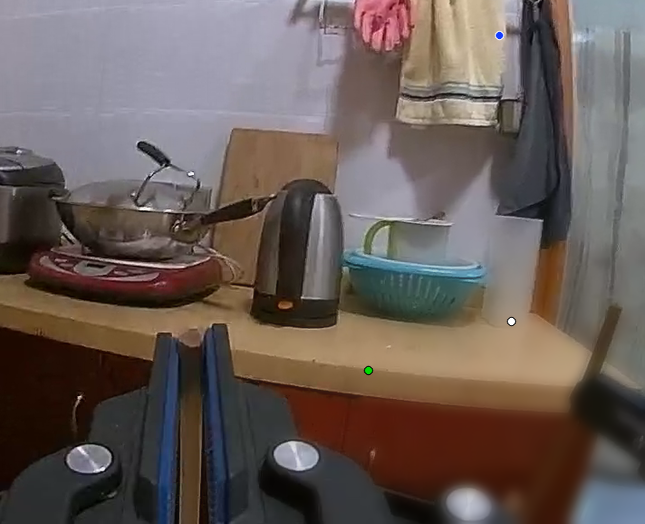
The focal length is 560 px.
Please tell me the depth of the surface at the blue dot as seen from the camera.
approximately 1.13 meters
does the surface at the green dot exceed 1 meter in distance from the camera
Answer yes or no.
no
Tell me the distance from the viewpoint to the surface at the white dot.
approximately 1.05 meters
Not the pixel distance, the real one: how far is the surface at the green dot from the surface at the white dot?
approximately 0.47 meters
